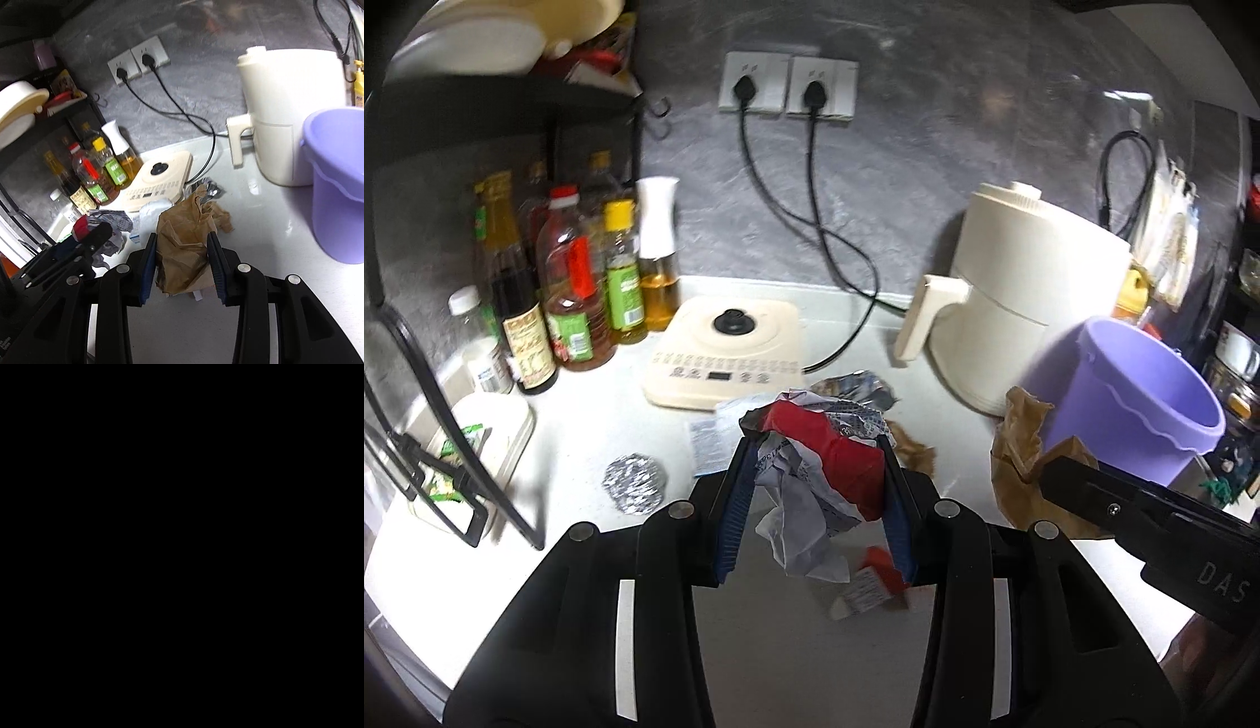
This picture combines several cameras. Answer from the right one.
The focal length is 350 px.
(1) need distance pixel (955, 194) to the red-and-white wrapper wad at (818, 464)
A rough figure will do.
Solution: ~19 inches
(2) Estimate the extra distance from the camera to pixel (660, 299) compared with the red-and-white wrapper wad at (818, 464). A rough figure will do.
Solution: ~13 inches
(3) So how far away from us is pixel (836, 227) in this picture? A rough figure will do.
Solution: ~18 inches
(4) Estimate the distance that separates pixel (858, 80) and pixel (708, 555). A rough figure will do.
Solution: ~20 inches
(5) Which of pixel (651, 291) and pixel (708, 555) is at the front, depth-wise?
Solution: Pixel (708, 555)
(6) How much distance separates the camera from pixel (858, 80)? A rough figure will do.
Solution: ~13 inches
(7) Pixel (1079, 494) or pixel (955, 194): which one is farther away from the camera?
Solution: Pixel (955, 194)
